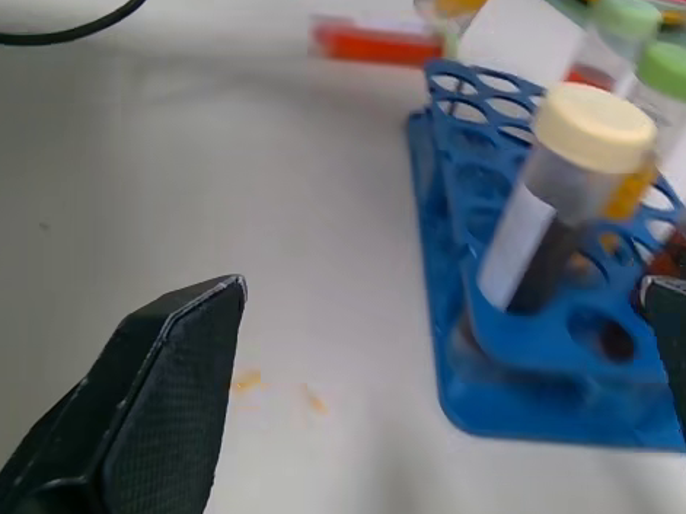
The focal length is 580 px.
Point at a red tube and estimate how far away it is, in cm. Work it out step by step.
Position in the image: (372, 44)
Endpoints: (312, 34), (439, 56)
Apparent span = √((439 − 312)² + (56 − 34)²) = 129 px
True span ≈ 10.2 cm
Distance = focal length × true span / apparent span = 580 × 10.2 / 129 = 45.9 cm
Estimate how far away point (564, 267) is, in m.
0.197
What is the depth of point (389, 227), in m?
0.298
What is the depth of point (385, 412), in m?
0.213
